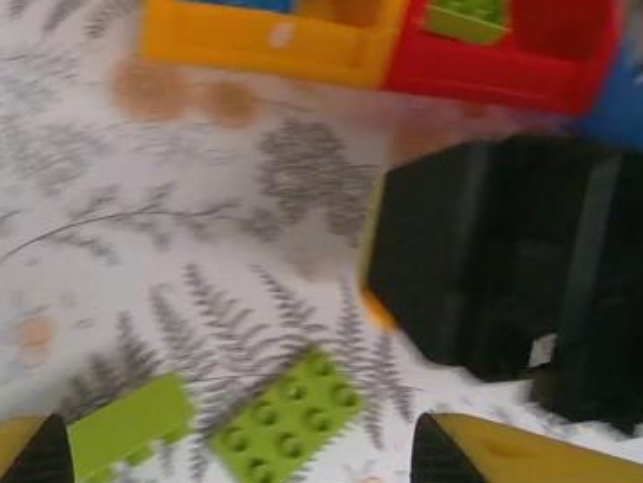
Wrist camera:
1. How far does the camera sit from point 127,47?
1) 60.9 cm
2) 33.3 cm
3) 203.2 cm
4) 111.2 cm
2
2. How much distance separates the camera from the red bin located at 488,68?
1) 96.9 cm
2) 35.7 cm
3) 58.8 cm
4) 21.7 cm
2
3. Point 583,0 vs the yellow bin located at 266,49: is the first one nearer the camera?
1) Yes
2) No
2
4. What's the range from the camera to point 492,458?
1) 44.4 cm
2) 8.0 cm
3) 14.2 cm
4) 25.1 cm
2
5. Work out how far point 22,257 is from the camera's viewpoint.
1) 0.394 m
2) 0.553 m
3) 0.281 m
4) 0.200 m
3
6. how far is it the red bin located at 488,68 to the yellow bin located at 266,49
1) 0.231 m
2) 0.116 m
2
